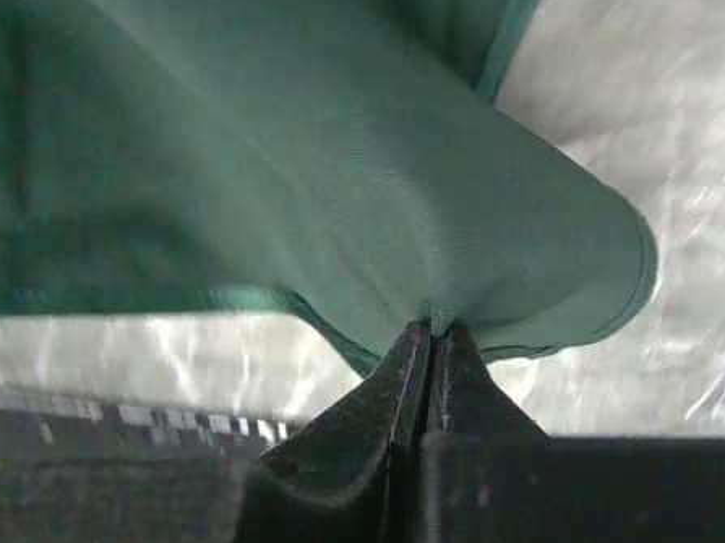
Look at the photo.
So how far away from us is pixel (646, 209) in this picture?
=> 9.1 in
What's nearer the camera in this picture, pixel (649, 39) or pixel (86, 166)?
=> pixel (649, 39)
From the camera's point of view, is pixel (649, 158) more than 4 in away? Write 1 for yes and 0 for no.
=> 1
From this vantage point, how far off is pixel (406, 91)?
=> 8.3 in
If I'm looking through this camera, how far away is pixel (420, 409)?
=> 3.8 in
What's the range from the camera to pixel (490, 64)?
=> 8.6 in
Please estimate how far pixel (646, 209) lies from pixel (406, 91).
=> 3.6 in
